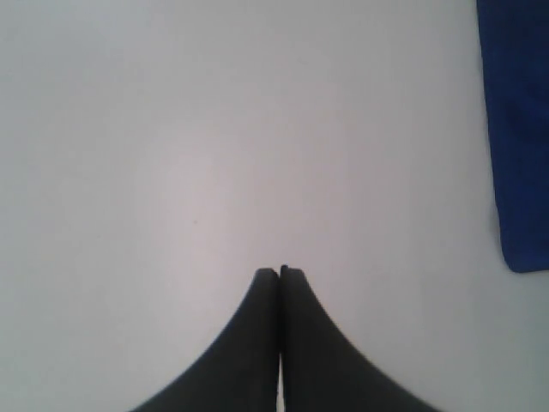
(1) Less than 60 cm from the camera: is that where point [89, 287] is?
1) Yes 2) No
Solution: 1)
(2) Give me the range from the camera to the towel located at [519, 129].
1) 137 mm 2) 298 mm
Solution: 2)
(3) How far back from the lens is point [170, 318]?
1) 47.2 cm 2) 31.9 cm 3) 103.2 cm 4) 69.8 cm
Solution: 2)
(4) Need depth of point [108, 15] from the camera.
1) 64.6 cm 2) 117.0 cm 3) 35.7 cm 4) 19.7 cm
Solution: 3)
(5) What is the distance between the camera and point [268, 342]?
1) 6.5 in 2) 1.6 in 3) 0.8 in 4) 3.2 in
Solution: 4)
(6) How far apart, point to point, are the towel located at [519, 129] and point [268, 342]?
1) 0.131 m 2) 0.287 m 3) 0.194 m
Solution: 2)
